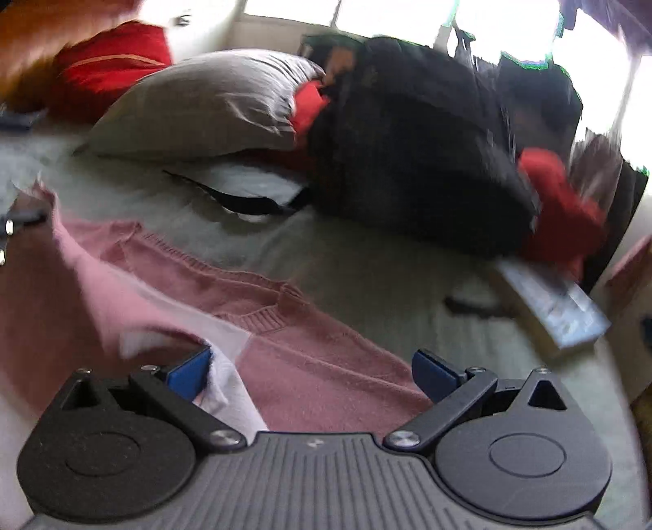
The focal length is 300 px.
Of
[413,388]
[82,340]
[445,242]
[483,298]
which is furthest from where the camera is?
[445,242]

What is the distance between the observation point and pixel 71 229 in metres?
0.254

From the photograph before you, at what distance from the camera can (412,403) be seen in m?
0.193

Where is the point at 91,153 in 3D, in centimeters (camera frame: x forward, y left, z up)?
(44.0, 44.1, 24.9)

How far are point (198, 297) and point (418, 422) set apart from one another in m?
0.219

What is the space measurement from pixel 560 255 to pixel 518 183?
14.01 inches

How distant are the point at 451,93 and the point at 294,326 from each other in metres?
0.402

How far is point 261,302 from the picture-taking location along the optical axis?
9.99 inches

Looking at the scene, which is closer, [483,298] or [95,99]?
[483,298]

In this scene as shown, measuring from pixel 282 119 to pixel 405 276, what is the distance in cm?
33.4

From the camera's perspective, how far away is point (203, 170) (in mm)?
450

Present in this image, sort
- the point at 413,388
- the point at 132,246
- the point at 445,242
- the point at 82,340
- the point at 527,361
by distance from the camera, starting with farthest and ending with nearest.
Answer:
the point at 445,242
the point at 527,361
the point at 132,246
the point at 413,388
the point at 82,340

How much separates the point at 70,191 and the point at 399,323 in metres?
0.481

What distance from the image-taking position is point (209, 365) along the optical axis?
0.123m

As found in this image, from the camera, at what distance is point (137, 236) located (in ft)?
0.903

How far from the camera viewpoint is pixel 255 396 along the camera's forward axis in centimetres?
17.2

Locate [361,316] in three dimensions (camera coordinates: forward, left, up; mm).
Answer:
(281, -44, -34)

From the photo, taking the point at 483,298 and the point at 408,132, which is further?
the point at 483,298

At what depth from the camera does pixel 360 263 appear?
0.353 meters

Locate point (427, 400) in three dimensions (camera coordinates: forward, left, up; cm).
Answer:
(19.4, -8.1, -8.6)

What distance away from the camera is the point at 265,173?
49.5 centimetres

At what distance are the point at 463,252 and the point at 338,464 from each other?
18.42 inches

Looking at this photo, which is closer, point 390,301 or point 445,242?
point 390,301
